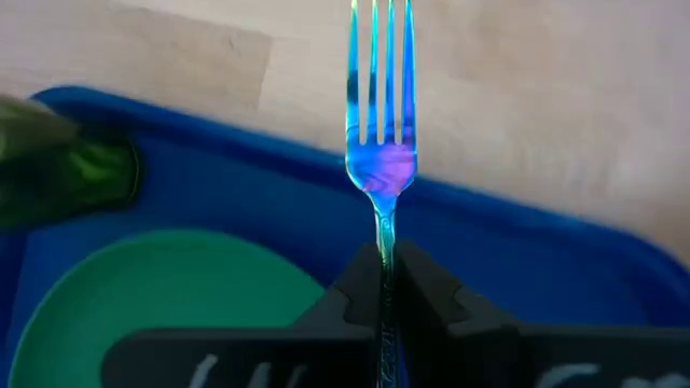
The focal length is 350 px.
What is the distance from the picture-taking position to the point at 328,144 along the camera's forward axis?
220 mm

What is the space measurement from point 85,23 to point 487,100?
27.4 cm

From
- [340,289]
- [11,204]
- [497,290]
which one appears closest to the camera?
[340,289]

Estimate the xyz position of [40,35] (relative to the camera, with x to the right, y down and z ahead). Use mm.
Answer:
(-216, -114, 243)

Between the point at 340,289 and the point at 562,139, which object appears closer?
the point at 340,289

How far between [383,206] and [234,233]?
14.9 centimetres

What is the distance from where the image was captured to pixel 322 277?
22.2 centimetres

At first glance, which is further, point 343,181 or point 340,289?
point 343,181

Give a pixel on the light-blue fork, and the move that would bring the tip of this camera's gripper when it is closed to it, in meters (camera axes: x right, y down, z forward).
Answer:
(380, 162), offset (0.000, -0.029, 0.003)

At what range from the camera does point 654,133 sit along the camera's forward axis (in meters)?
0.19

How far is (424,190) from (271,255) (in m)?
0.10

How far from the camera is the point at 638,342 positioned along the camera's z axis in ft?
0.11

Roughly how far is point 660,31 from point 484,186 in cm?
12.5

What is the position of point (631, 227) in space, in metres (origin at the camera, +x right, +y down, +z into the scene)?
(0.162, 0.018, 0.196)

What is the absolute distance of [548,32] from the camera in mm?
199

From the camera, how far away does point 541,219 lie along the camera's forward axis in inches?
7.40

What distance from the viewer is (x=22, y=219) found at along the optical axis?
174 mm

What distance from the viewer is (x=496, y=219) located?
0.19 m
